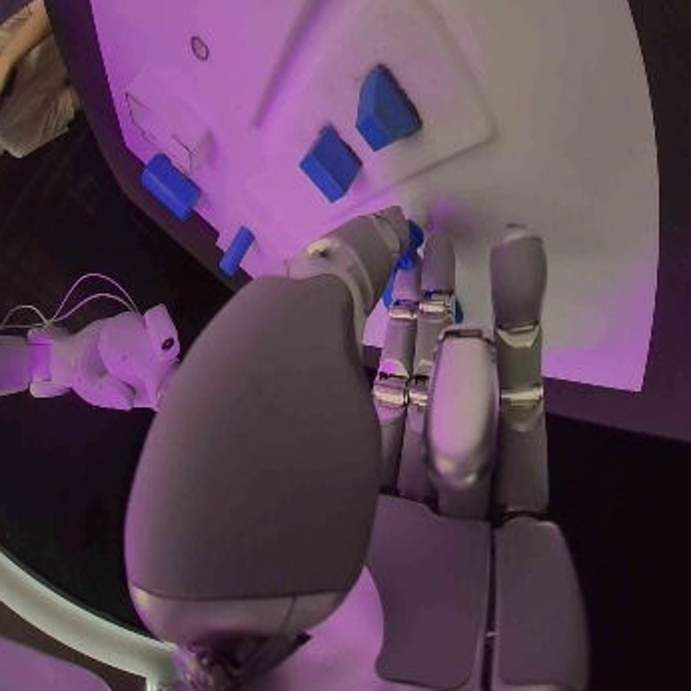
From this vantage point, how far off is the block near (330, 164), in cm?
10.4 cm
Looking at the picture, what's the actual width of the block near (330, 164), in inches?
0.8 in
